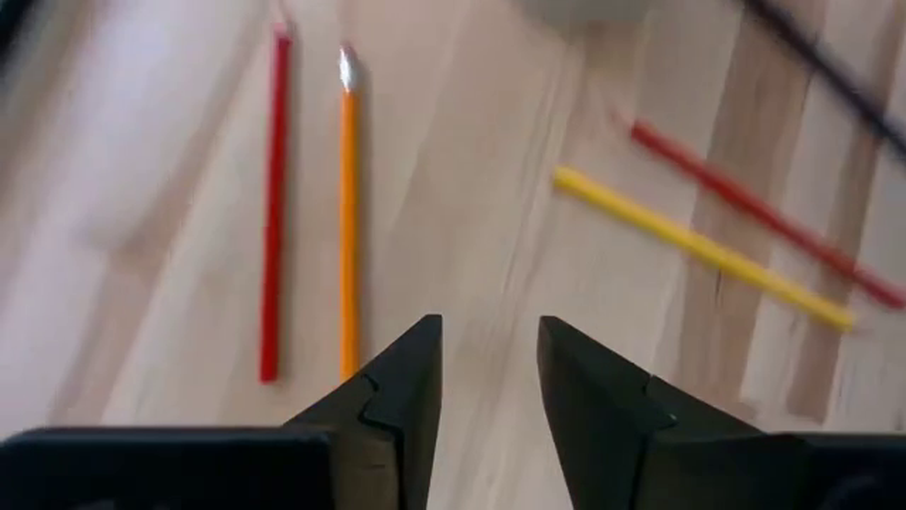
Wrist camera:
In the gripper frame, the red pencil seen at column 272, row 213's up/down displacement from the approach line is 0.5 cm up.
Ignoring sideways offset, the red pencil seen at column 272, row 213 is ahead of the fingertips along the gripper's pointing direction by 10.2 cm.
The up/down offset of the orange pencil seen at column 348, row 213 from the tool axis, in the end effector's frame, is 0.4 cm up.
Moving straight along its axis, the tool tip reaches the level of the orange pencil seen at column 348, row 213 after 10.5 cm.
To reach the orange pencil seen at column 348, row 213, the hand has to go left.
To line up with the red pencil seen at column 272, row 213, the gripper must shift left.
